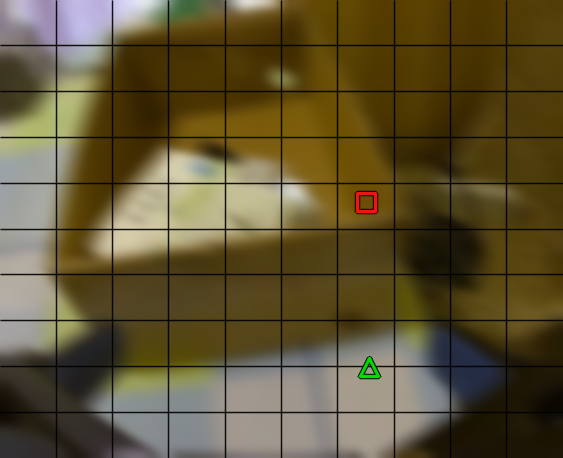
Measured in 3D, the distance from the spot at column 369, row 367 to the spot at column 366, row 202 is 12 centimeters.
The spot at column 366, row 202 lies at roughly 36 centimeters from the camera.
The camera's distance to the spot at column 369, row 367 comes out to 34 centimeters.
